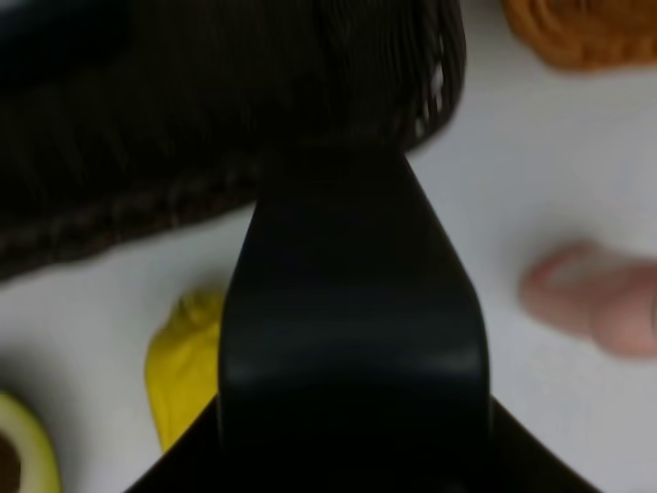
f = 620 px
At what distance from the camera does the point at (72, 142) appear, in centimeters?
It's roughly 28.3 centimeters from the lens.

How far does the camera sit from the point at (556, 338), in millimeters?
Roughly 337 millimeters.

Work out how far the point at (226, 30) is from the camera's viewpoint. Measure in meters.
0.286 meters from the camera.

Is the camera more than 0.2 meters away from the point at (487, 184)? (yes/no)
yes

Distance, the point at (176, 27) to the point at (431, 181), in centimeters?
Just about 14.3 centimeters.

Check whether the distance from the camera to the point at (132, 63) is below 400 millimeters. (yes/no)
yes

